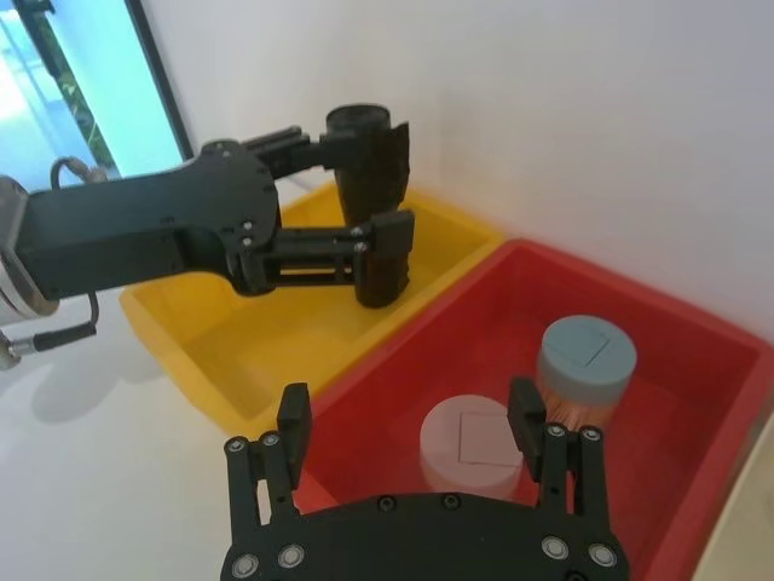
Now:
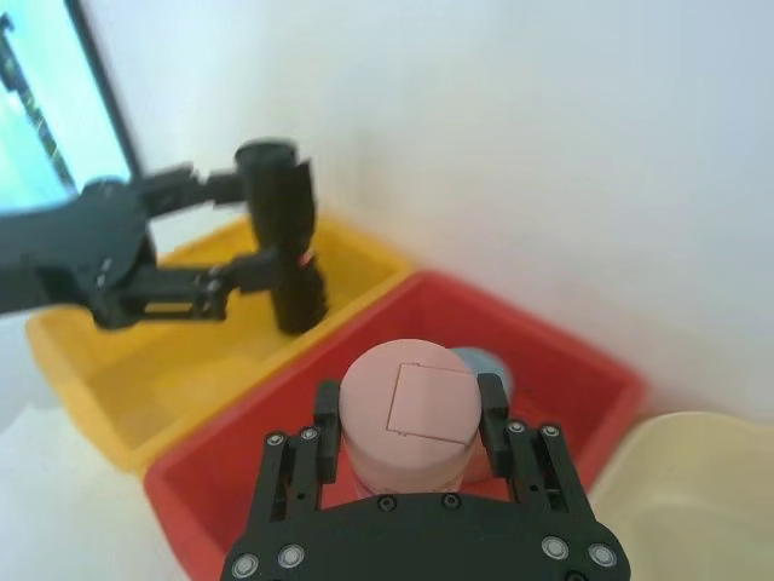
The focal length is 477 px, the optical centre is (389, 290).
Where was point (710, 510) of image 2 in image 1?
out of view
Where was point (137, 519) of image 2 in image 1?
hidden
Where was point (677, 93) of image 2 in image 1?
out of view
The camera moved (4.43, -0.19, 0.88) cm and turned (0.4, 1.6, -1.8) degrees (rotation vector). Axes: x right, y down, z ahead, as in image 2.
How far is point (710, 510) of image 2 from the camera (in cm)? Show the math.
Match in image 1: out of view, so can't triangulate
Depth: about 27.1 cm
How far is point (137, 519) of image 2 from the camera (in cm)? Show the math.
Match in image 1: hidden, so can't triangulate
Depth: about 28.6 cm
